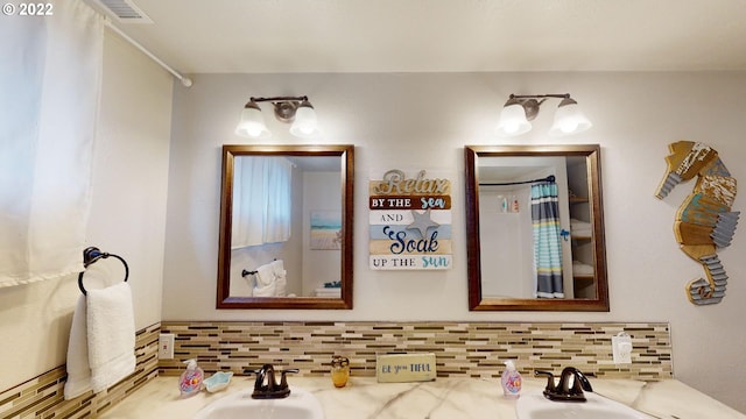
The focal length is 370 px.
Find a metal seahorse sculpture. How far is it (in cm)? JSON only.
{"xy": [702, 214], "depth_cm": 156.6}
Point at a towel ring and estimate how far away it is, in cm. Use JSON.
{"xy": [93, 258], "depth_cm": 125.4}
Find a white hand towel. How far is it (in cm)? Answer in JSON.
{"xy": [111, 335], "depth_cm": 119.5}
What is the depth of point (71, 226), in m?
1.124
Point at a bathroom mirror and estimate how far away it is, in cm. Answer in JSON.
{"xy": [535, 228], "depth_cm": 158.2}
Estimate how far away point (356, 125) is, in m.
1.660
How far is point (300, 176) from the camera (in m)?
1.632
